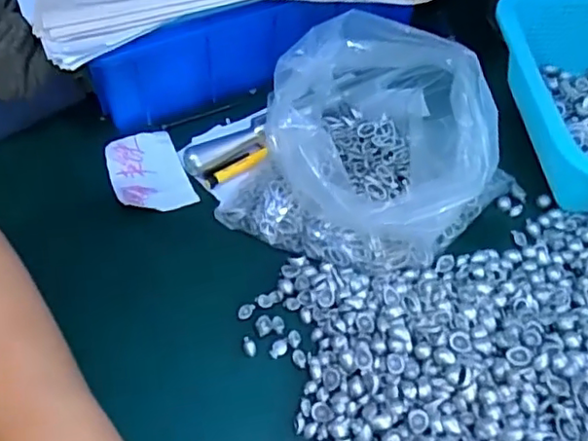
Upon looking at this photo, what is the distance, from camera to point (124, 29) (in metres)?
0.396

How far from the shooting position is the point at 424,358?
358 millimetres

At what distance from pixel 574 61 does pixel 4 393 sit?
0.477 metres

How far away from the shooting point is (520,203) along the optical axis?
440mm

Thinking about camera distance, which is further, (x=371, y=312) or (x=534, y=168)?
(x=534, y=168)

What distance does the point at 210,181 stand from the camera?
0.444m

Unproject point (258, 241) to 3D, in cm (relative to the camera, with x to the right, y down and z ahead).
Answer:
(-2.5, 1.4, 41.4)

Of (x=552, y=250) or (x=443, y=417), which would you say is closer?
(x=443, y=417)

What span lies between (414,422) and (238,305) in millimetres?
123

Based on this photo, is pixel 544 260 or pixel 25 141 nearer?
pixel 544 260

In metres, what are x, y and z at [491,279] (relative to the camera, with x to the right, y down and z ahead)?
(0.122, 0.036, 0.394)

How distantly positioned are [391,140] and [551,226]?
4.75 inches

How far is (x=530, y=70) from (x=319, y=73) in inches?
6.08

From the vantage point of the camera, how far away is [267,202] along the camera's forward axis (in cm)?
41.1

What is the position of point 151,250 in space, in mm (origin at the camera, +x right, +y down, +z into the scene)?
(-99, 21, 414)

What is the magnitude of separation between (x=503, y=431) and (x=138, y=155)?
30.2 centimetres

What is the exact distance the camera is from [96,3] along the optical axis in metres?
0.393

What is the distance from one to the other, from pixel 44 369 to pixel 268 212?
0.185m

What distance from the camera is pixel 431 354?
356 mm

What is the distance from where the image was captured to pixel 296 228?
1.343 ft

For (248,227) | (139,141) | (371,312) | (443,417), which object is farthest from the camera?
(139,141)

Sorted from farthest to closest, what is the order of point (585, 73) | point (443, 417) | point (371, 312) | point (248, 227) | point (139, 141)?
point (585, 73) > point (139, 141) > point (248, 227) > point (371, 312) > point (443, 417)

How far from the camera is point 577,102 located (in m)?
0.483
